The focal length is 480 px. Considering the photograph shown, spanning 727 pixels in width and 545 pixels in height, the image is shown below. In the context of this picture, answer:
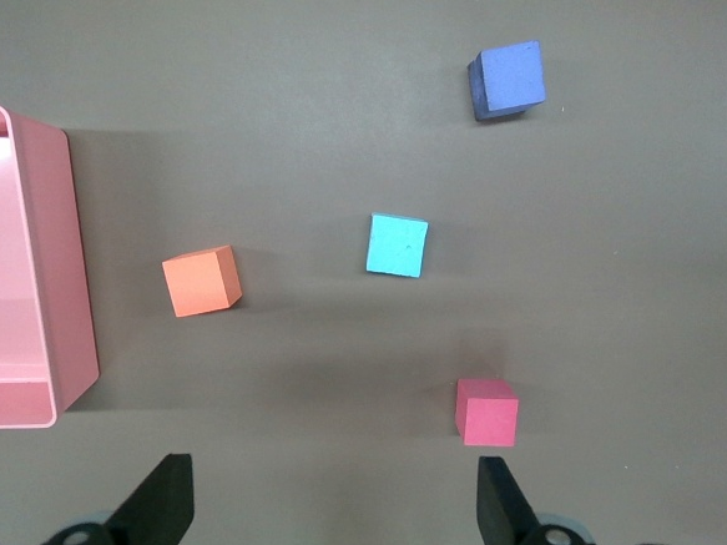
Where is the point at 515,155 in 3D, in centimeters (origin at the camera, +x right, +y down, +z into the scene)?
(17.3, -13.3, 55.1)

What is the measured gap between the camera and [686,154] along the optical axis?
1.805ft

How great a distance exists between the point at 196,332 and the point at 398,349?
248 mm

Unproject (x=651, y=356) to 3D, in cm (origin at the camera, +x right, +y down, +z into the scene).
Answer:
(35.9, 10.4, 59.3)

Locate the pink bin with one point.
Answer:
(25, 273)

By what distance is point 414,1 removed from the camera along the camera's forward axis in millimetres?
524

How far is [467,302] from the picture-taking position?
582 millimetres

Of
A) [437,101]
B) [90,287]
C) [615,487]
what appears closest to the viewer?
[437,101]

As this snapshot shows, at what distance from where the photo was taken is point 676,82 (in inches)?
21.14

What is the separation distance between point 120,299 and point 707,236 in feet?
2.318

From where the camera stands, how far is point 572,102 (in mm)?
541

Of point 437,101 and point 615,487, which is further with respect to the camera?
point 615,487

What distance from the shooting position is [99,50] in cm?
53.3

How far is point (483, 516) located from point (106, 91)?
1.907 feet

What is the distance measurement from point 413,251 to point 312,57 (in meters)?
0.240

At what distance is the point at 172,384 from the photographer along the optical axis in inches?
23.64

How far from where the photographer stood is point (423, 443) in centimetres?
61.4

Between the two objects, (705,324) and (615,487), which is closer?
(705,324)
